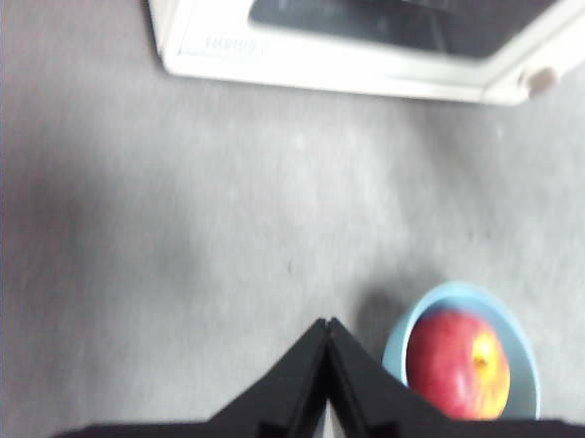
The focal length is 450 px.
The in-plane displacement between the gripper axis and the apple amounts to eight centimetres to the right and ten centimetres down.
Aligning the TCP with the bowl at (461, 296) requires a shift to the right.
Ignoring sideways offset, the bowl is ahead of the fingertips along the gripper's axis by nineteen centimetres.
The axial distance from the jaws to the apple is fourteen centimetres.
